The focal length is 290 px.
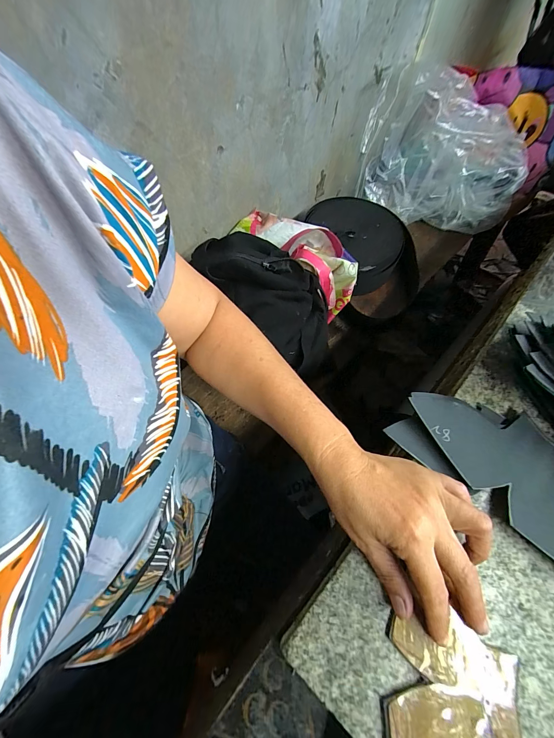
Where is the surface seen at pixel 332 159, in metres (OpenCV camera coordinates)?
(0.127, -0.480, 0.663)

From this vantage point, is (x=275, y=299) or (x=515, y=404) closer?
(x=515, y=404)

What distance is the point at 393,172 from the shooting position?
2.171ft

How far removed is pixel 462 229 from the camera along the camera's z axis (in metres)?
0.68

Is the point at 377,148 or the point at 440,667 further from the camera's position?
the point at 377,148

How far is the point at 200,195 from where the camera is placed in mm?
496

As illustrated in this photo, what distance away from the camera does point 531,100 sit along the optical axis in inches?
25.23

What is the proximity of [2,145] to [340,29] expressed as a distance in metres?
0.62

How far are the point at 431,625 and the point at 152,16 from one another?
61.6 centimetres

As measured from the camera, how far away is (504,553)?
0.762 ft

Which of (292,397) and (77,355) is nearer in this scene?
(77,355)

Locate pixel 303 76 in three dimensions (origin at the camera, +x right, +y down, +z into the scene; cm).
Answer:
(4.4, -49.3, 48.7)

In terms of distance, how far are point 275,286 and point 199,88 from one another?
27.7 cm

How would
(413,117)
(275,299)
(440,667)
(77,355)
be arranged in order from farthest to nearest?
(413,117), (275,299), (440,667), (77,355)

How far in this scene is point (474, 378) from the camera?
29.1cm

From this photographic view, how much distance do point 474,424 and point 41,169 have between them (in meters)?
0.34

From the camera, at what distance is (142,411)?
0.684ft

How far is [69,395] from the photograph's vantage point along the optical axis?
0.17m

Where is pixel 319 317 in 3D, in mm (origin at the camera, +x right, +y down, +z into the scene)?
(78, -95, 532)

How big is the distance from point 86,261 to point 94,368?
0.202 feet

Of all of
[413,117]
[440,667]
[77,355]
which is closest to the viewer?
[77,355]

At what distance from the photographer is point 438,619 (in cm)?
19.5

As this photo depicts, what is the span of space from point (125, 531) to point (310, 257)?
1.556 feet
